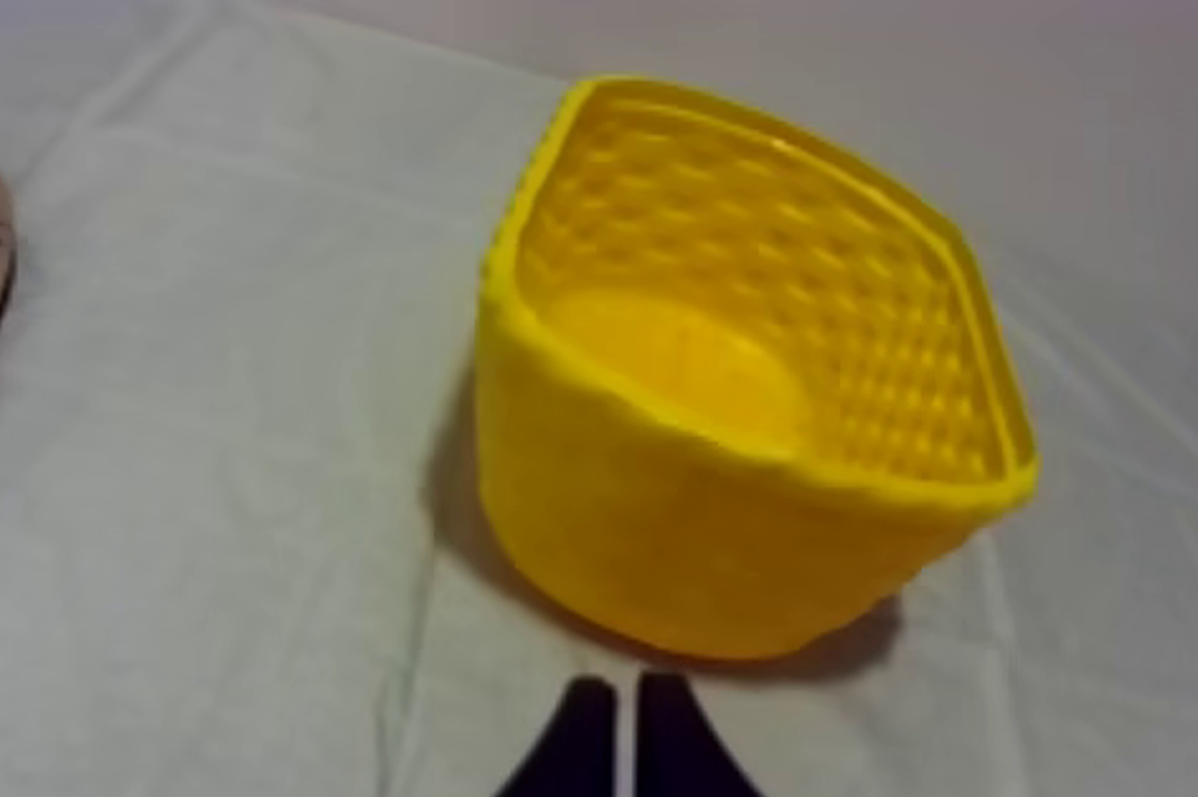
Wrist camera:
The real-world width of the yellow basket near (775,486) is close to 15.8cm.
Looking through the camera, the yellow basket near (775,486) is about 25.4cm away.
